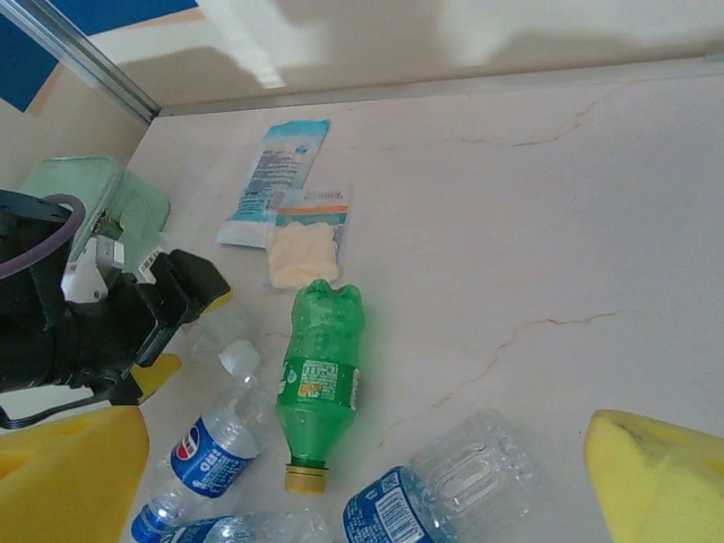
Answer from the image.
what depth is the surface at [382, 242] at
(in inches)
Around 16.6 inches
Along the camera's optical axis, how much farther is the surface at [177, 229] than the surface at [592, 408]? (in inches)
Around 11.0 inches
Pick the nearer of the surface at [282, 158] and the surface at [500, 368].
The surface at [500, 368]
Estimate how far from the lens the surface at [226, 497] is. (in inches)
Around 14.9 inches
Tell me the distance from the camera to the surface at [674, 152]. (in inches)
Around 13.4 inches
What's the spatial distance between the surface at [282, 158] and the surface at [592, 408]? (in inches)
Around 15.8 inches
